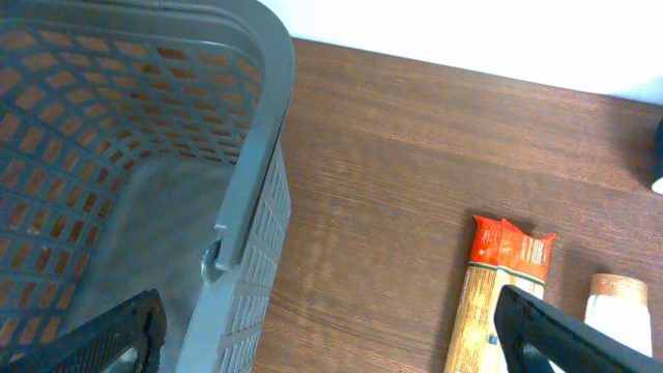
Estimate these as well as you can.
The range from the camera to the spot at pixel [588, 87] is 496 millimetres.
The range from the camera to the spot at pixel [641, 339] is 350 millimetres.
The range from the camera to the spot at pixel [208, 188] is 449 millimetres.
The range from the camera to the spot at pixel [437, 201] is 457 millimetres.
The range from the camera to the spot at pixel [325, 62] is 549 millimetres.
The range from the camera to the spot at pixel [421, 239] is 440 millimetres.
